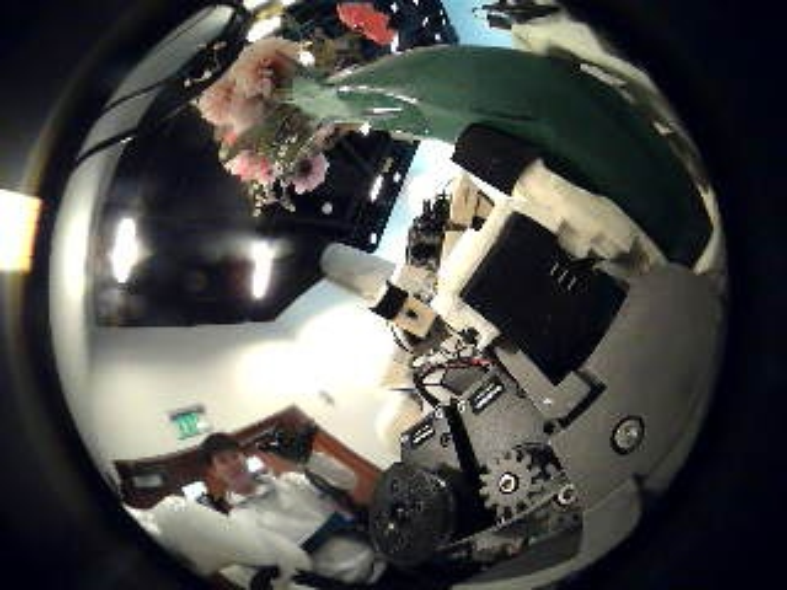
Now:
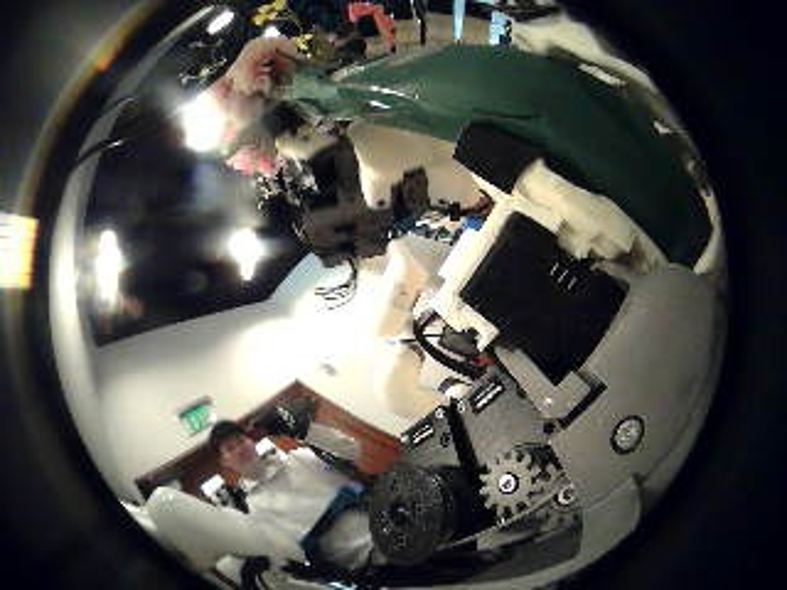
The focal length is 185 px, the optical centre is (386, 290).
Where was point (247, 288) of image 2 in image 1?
[255, 306]
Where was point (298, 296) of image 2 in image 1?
[304, 321]
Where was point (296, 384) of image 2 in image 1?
[293, 409]
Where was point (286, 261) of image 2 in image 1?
[293, 284]
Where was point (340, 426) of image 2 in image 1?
[336, 457]
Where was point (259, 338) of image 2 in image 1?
[261, 356]
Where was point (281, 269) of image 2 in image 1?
[287, 292]
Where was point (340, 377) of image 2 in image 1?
[338, 408]
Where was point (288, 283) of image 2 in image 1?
[295, 308]
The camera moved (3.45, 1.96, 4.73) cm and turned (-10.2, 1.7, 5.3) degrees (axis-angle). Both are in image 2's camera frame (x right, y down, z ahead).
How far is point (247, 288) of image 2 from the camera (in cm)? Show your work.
In image 1: (255, 306)
Lens distortion: too large to triangulate
Depth by eye ≈ 261.7 cm
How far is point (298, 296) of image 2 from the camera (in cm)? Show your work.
In image 1: (304, 321)
Lens distortion: small
Corrected for the turn = (304, 321) rotated by (10.2, -1.7, -5.3) degrees = (301, 296)
Disparity in x = 301 - 298 = 3 px, too small to triangulate
Depth by eye ≈ 268.2 cm
